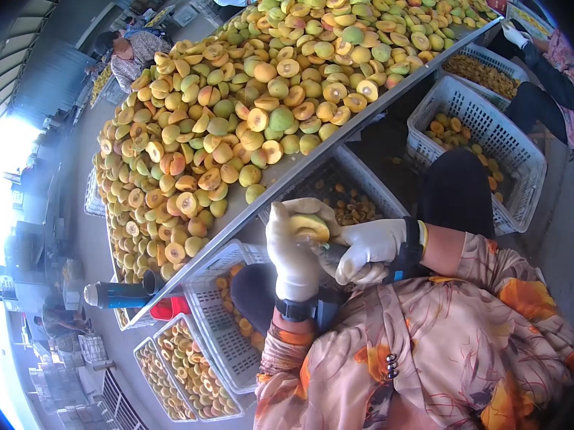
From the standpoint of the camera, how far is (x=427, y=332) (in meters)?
0.179

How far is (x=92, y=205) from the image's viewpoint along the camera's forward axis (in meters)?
1.002

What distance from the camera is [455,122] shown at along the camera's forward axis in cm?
68.4

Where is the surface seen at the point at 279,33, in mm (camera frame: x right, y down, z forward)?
(-18, -570, 516)

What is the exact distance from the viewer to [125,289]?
23.62 inches

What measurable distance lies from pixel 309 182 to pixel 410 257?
0.713 meters

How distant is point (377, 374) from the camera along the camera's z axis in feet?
0.577

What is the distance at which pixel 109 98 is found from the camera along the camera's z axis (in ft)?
7.868

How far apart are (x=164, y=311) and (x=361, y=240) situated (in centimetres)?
111.8

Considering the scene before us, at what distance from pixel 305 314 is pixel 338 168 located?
0.725m

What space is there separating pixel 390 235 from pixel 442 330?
144mm

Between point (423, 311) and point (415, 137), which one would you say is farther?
point (415, 137)

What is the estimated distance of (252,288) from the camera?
1.502ft

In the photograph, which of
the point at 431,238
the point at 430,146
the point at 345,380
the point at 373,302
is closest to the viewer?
the point at 345,380

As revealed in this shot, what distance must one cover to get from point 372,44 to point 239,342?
1215mm

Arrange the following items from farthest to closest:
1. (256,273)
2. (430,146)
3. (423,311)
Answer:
(430,146) > (256,273) > (423,311)

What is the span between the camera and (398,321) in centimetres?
22.9

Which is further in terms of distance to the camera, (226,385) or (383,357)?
(226,385)

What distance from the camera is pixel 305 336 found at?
0.307 meters

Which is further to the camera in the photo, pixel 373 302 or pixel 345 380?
pixel 373 302

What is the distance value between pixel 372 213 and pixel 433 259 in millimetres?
574

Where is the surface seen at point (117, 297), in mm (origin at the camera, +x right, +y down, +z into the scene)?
(-585, 282, 556)

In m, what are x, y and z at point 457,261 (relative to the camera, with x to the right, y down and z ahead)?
(0.241, 0.062, 0.239)
